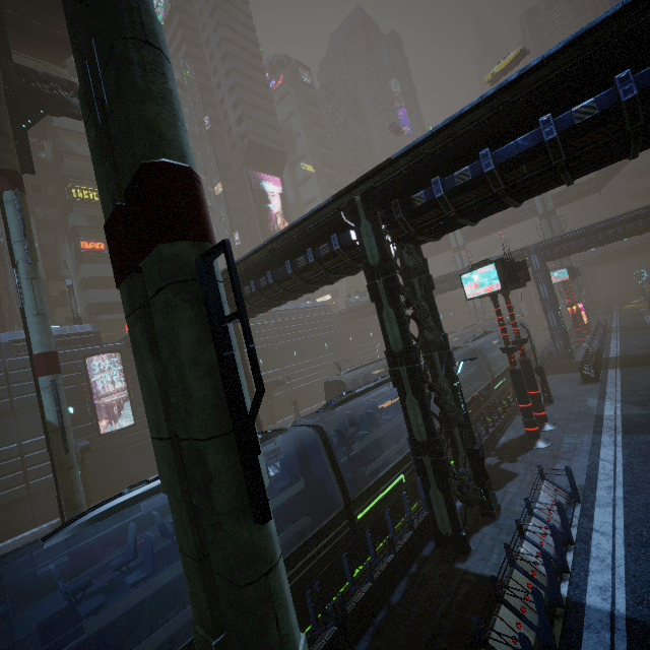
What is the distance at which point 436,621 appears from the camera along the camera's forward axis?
321 inches

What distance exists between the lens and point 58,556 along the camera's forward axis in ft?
56.4

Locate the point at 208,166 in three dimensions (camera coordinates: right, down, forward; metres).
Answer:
(-19.61, -26.81, 54.81)

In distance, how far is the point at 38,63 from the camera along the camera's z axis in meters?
27.1

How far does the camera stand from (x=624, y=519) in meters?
9.93

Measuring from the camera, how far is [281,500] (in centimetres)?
935

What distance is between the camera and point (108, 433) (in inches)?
1013

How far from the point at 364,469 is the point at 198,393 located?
12.9 meters

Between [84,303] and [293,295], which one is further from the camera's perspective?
[84,303]

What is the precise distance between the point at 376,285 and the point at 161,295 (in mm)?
7762

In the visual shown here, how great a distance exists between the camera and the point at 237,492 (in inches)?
158

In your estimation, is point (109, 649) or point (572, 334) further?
point (572, 334)

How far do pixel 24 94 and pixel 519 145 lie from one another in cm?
2442

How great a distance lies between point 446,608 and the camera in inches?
332

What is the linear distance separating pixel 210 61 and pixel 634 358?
7829cm

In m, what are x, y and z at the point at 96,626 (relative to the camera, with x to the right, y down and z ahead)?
(-4.23, 5.59, 6.03)

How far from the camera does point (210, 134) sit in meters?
59.1

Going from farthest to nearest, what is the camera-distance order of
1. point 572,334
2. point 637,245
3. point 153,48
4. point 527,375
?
1. point 637,245
2. point 572,334
3. point 527,375
4. point 153,48

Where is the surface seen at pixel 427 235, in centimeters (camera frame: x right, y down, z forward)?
(351, -309, 1118)

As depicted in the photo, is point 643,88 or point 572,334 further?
point 572,334

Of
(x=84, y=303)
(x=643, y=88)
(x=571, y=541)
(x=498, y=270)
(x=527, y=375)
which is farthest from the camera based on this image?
(x=84, y=303)

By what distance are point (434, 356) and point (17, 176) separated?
21.2 metres

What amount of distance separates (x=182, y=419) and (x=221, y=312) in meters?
1.57
